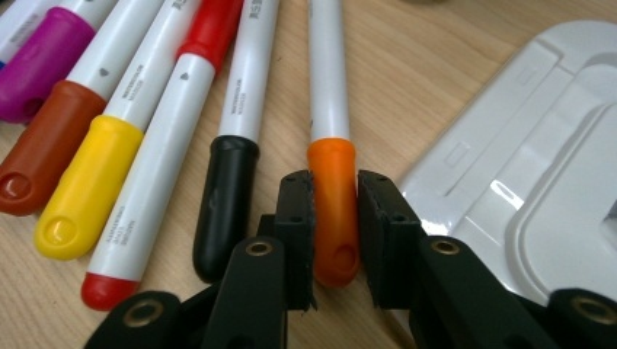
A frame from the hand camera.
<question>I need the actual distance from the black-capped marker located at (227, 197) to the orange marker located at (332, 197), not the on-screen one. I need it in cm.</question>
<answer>About 3.6 centimetres.</answer>
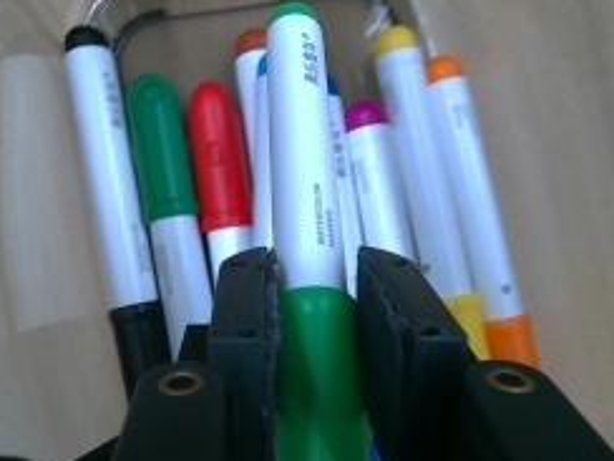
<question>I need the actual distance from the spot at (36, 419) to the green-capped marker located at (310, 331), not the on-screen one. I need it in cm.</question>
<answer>About 12.1 centimetres.</answer>
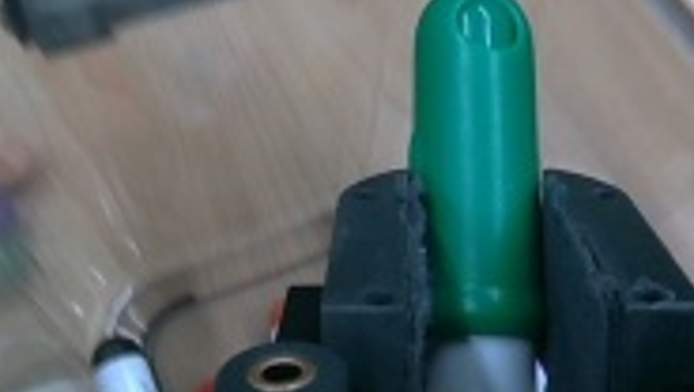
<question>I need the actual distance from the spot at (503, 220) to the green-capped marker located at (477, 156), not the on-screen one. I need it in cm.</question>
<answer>About 1.1 centimetres.</answer>
